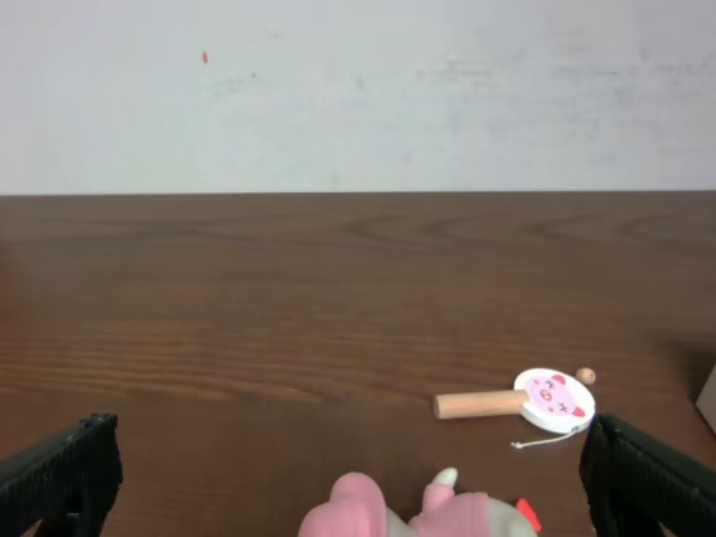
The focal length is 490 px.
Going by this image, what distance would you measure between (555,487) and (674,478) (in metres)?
0.226

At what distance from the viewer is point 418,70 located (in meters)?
0.534

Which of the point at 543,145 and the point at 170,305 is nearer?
the point at 170,305

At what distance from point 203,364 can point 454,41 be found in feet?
1.358

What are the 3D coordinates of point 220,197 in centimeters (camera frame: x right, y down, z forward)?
(-17.5, -8.9, 60.8)

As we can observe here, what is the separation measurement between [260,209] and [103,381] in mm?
286

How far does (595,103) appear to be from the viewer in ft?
1.788

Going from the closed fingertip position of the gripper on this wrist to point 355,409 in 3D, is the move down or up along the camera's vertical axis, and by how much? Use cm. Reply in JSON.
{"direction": "down", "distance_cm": 5.8}

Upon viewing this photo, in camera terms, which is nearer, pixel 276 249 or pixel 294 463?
pixel 294 463

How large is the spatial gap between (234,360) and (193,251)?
7.13 inches

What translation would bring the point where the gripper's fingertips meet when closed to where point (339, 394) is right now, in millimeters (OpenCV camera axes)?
(-9, 52, 233)

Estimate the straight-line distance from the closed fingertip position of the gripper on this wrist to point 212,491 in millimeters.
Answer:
210

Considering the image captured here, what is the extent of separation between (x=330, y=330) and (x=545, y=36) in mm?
386

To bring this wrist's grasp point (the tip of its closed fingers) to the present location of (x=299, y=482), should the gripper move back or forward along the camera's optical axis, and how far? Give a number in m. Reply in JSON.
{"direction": "forward", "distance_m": 0.177}

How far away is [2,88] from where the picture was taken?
56.4 cm

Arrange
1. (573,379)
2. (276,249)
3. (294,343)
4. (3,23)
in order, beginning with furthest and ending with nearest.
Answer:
(3,23) > (276,249) > (294,343) > (573,379)

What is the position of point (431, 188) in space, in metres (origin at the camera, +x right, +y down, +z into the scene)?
(0.091, -0.099, 0.605)

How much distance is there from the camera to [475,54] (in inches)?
20.60

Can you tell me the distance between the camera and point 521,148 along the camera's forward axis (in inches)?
22.62

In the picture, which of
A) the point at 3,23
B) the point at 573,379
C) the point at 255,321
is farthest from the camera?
the point at 3,23

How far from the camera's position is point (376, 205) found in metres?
0.579

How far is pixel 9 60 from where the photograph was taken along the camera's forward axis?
547 millimetres

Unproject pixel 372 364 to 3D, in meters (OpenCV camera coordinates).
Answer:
(0.010, 0.070, 0.352)

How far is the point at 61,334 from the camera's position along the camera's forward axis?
1.268ft

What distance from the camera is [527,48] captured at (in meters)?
0.518

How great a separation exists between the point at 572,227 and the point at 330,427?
1.171 feet

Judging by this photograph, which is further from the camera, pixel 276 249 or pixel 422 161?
pixel 422 161
